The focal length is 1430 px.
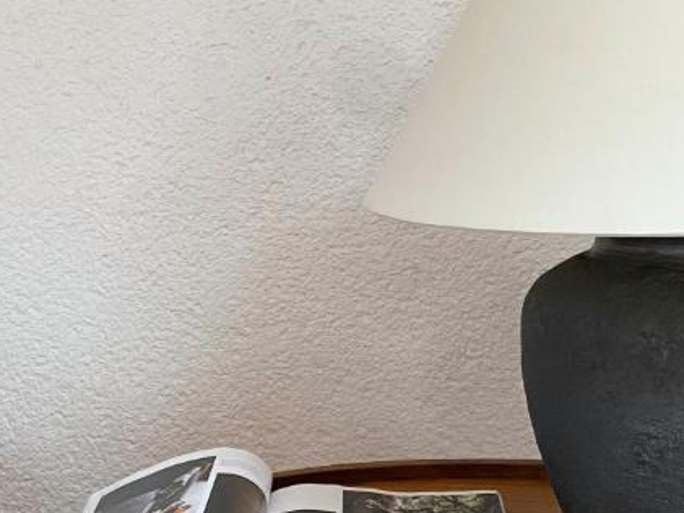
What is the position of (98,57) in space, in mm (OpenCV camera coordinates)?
(-239, -195, 1395)

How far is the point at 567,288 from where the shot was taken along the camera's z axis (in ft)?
2.98

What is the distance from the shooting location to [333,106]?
1.38 m

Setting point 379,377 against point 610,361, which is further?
point 379,377

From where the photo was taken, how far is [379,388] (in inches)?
55.5

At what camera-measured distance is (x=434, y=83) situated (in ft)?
3.08

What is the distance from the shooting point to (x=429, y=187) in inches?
34.5

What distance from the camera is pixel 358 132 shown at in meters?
1.37

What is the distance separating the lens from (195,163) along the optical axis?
4.59 feet

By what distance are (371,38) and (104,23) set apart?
26cm

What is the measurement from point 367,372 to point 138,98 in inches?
13.8

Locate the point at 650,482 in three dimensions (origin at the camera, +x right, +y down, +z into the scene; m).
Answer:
(0.19, 0.14, 0.88)

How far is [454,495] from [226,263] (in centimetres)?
40

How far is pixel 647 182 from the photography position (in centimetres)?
79

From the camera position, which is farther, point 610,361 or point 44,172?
point 44,172

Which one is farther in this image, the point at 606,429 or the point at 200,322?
the point at 200,322

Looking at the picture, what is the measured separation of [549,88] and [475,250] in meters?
0.55

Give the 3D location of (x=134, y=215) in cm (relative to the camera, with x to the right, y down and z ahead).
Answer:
(-21, -4, 142)

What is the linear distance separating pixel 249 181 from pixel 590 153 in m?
0.63

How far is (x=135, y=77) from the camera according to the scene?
1.39 meters

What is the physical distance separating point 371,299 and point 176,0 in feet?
1.13
